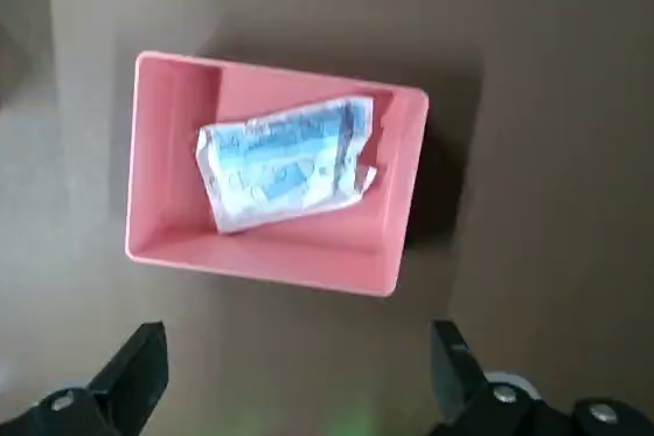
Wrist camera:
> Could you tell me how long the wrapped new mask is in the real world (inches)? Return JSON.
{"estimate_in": 8.4}
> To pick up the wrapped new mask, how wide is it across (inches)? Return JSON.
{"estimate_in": 5.4}
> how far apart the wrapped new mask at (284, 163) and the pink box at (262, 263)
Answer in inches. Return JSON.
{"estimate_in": 5.1}
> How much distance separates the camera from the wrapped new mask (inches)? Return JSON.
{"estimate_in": 22.8}
